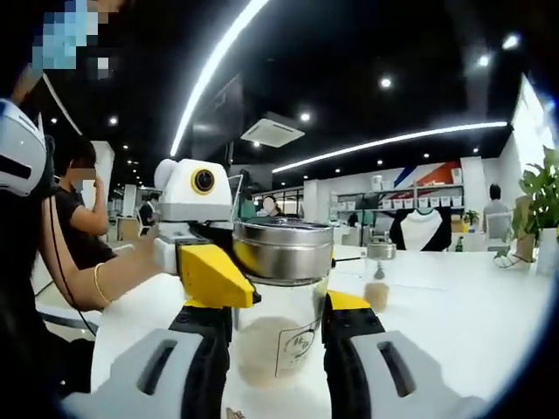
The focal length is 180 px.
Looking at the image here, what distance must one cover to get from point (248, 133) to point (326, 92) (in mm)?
1636

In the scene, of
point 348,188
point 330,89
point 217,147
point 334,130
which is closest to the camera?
point 217,147

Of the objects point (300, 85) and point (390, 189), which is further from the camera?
point (390, 189)

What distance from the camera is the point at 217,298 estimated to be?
0.069 m

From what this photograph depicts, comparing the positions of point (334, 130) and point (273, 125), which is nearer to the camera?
point (273, 125)

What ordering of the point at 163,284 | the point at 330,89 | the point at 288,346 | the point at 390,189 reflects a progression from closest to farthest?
1. the point at 288,346
2. the point at 163,284
3. the point at 330,89
4. the point at 390,189

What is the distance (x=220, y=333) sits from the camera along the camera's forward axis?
6.1cm

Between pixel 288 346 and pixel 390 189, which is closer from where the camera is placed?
pixel 288 346

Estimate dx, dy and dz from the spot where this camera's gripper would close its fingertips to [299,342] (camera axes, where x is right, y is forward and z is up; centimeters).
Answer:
(0.0, -4.9, -1.6)

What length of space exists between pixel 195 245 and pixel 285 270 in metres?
0.050

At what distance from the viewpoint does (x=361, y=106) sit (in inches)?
104.53

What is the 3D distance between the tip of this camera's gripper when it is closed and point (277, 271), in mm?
61

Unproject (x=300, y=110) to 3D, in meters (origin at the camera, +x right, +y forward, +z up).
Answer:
(0.415, 2.990, 1.795)

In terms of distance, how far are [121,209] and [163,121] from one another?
3.647m

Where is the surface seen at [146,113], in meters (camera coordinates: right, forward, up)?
(-2.548, 2.549, 1.876)

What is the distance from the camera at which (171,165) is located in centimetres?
16.6

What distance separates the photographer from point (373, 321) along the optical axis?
6.3 centimetres

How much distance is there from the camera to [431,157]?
3583 millimetres

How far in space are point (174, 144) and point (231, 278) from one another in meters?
4.805

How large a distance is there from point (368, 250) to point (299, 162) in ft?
16.300

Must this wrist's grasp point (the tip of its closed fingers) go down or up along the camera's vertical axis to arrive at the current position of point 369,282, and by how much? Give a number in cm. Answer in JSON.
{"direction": "down", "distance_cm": 7.1}

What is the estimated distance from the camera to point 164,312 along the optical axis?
0.736 ft

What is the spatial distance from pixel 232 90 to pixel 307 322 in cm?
92.5

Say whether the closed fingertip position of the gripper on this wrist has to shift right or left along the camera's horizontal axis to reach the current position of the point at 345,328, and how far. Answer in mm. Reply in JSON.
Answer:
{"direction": "right", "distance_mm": 18}

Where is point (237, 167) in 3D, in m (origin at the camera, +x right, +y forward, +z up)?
(-0.503, 2.241, 0.529)

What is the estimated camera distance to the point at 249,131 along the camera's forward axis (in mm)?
3202

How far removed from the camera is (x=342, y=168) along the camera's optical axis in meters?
5.401
